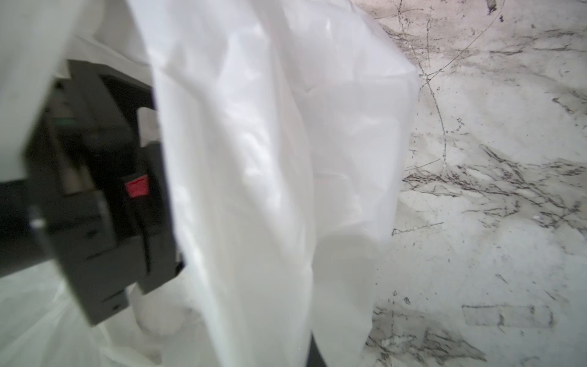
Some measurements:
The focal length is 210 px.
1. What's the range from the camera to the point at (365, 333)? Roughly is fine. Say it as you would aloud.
Fifteen centimetres
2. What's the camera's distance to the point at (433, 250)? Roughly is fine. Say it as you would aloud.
Seventeen centimetres
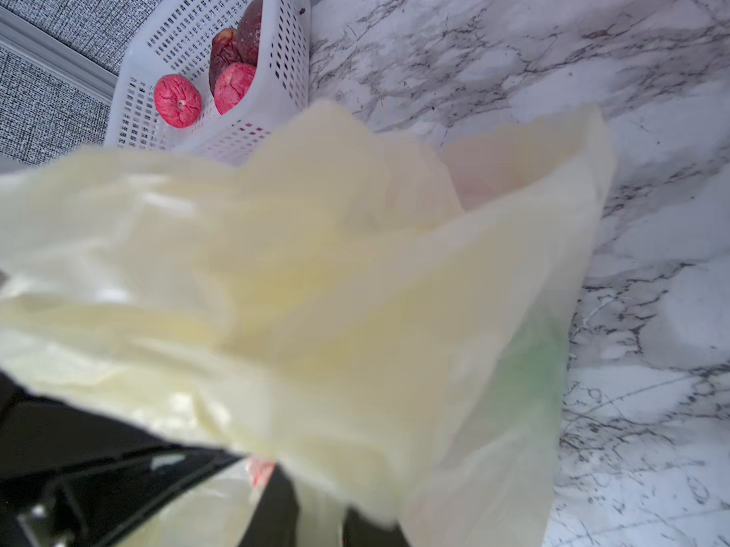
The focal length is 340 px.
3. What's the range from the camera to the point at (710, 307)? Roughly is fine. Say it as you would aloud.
Twenty centimetres
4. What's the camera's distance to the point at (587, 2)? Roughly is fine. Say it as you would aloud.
Twenty-six centimetres
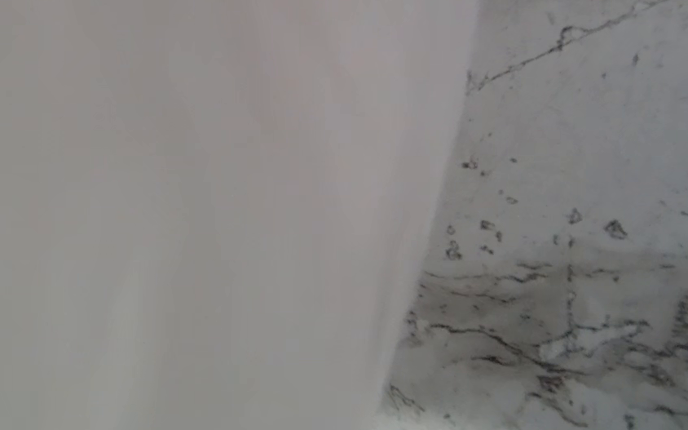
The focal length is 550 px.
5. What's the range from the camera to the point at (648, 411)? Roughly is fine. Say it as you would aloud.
Sixteen centimetres
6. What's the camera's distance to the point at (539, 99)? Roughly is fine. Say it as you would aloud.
Sixteen centimetres
